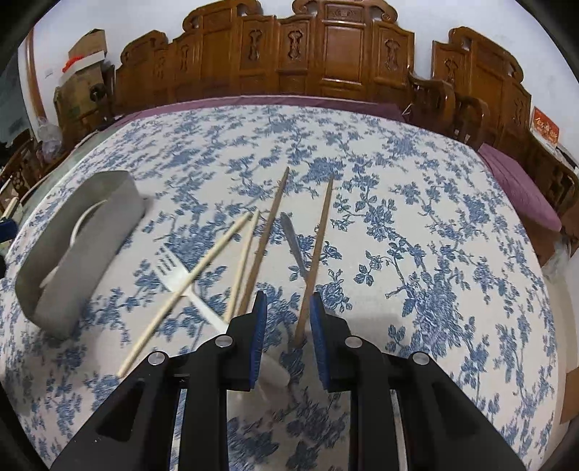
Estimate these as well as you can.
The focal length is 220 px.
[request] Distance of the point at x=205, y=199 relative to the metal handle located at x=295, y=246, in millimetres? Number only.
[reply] 125
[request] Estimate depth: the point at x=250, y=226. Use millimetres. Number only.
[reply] 212
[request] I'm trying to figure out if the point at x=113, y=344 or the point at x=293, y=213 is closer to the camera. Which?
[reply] point at x=113, y=344
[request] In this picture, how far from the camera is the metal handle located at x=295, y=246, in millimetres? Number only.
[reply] 197
